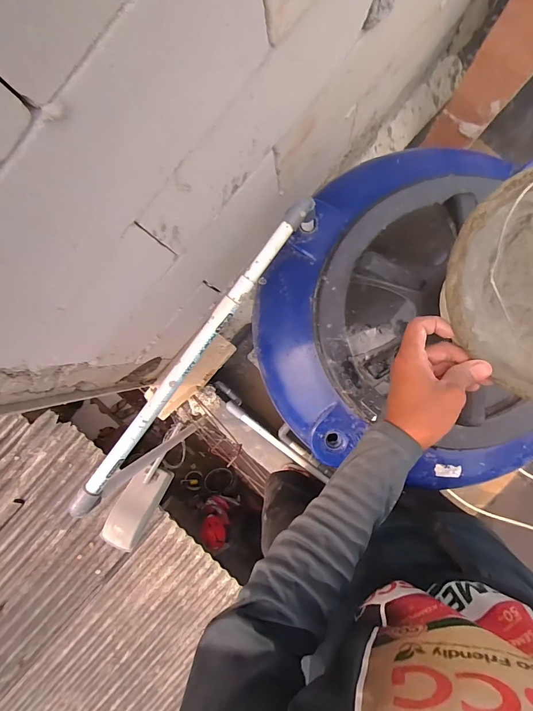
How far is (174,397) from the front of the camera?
3.650 ft

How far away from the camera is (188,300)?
36.62 inches

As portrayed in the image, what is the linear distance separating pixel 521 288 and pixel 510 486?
1339mm

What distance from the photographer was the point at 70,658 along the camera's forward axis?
2.032m

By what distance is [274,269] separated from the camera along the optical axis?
662mm

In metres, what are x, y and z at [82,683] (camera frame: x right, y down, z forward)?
(-1.074, 1.916, 2.014)

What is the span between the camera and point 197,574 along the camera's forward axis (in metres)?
2.105

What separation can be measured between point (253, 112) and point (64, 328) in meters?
0.471

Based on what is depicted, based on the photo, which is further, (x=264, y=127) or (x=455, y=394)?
(x=264, y=127)

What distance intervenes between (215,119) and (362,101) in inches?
24.05

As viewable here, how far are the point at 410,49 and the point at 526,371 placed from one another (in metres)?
0.945

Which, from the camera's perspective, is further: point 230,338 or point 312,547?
point 230,338

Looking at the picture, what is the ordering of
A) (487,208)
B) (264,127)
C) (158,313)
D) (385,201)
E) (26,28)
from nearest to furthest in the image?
(26,28), (487,208), (385,201), (264,127), (158,313)

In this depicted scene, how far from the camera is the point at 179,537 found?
2.102 m

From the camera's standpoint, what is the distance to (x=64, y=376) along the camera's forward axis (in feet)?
2.404

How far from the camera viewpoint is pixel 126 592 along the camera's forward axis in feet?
6.859

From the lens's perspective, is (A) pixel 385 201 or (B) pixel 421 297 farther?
(A) pixel 385 201

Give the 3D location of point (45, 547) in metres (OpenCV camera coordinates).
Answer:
(-1.361, 1.180, 2.126)

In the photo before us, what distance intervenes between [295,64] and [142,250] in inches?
15.75

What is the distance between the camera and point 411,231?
537mm

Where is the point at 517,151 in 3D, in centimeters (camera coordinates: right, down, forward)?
(97.8, -79.5, 134.3)

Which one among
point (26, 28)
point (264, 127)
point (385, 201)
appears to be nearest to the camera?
point (26, 28)

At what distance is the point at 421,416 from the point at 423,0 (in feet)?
3.032
